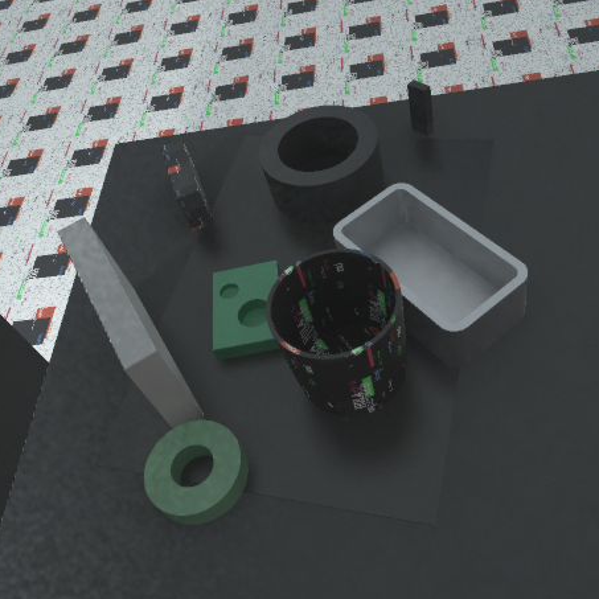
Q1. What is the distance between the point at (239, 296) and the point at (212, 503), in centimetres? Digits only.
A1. 17.9

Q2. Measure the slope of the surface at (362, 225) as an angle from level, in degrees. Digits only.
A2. 90

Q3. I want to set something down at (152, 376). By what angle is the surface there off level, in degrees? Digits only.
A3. 90

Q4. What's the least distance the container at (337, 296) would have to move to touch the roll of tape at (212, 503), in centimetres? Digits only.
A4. 6.0

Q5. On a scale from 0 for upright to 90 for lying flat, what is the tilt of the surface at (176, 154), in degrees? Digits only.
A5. 90

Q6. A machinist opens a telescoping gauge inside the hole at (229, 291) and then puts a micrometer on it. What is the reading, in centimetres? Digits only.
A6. 1.7

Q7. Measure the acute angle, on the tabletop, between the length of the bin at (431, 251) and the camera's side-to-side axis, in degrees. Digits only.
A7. 54

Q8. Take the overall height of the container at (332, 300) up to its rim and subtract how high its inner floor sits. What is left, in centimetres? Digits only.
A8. 8.6

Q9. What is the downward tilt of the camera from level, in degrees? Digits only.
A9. 50

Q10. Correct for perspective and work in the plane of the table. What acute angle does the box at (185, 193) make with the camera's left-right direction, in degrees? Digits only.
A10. 73

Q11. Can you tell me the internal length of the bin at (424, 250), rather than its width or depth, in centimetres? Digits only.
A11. 13.4

